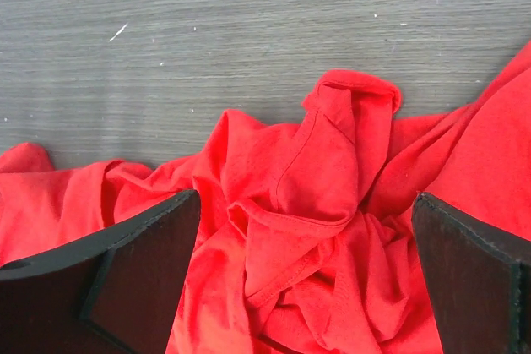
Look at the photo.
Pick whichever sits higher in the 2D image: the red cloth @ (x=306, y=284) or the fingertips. The fingertips.
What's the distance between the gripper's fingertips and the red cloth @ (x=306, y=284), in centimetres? 10.1 cm.
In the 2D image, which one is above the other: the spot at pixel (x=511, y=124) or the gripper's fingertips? The spot at pixel (x=511, y=124).
